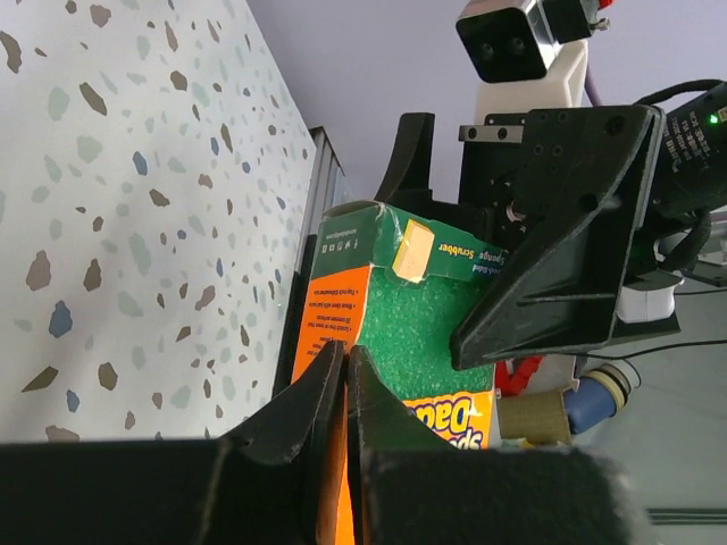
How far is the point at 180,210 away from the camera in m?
0.329

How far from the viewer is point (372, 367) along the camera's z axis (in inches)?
4.59

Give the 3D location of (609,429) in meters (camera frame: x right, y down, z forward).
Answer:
(1.195, 0.770, 2.197)

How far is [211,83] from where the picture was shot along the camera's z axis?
0.397m

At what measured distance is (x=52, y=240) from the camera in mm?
228

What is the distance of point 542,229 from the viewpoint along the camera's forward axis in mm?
174

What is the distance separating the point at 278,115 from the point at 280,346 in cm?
27.9

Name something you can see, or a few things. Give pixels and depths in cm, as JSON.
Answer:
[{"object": "pack", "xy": [426, 330], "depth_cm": 15.4}]

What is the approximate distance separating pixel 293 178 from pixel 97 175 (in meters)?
0.300

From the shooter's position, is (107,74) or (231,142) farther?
(231,142)

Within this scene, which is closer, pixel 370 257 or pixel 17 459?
pixel 17 459

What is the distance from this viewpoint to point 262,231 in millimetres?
451

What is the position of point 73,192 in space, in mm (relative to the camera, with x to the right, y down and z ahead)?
(-165, -47, 244)

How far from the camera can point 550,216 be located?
6.90 inches

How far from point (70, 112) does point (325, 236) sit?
19.5 cm

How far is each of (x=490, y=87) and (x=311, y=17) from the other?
39.3 cm

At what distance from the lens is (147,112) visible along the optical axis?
1.017 feet

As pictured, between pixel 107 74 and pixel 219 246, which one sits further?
pixel 219 246
